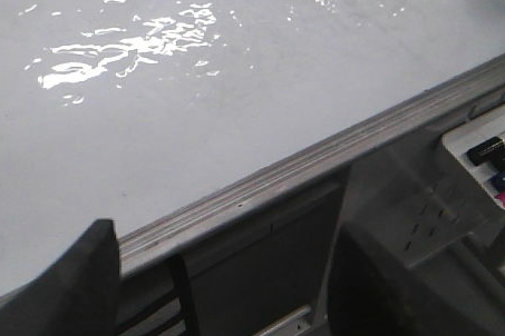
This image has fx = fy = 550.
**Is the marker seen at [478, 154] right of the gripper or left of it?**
right

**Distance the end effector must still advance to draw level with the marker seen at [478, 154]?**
0.352 meters

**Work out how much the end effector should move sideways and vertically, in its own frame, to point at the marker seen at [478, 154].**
right: 0.233 meters, down: 0.146 meters

